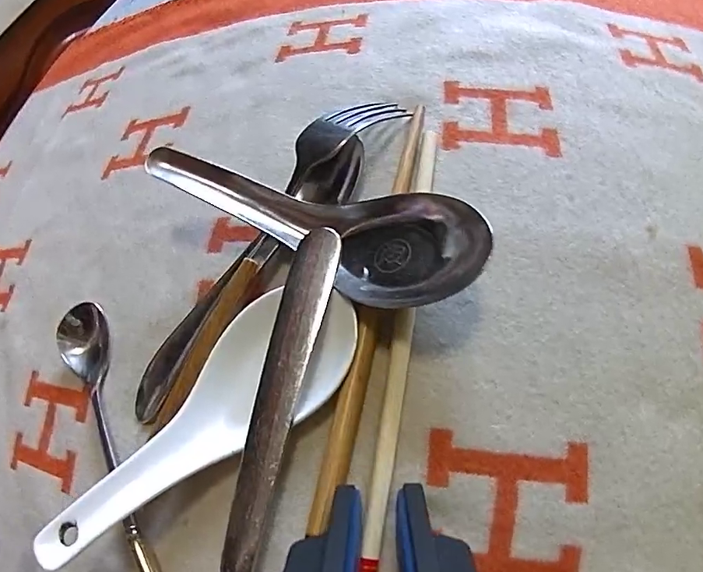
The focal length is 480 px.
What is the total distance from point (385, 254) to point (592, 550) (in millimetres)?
104

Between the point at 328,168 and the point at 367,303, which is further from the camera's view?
the point at 328,168

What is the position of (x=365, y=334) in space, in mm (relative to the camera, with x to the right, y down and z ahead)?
(4, 14, 139)

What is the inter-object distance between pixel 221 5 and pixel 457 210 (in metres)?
0.282

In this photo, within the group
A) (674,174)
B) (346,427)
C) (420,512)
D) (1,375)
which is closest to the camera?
(420,512)

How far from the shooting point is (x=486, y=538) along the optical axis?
0.360 feet

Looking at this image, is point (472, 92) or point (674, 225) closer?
point (674, 225)

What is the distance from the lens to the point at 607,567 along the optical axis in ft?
0.319

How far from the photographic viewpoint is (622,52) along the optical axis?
0.190m

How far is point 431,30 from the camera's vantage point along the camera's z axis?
220mm

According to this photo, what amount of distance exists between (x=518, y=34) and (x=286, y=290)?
0.178 meters

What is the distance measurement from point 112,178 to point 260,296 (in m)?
0.137

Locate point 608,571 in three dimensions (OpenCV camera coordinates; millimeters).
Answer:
(69, 73, 96)

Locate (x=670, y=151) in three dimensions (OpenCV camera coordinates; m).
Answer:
(0.126, -0.061, 0.156)

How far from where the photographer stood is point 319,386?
0.439 feet

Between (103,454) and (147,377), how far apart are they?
34 mm

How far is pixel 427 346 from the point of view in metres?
0.140

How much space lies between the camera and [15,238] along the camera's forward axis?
0.758ft

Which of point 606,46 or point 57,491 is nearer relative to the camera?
point 57,491

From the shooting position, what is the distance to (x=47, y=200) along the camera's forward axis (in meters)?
0.237

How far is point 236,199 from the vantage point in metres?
0.161

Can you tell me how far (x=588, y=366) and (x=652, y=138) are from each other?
107 mm

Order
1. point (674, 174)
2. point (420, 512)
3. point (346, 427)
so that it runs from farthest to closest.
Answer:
point (674, 174)
point (346, 427)
point (420, 512)
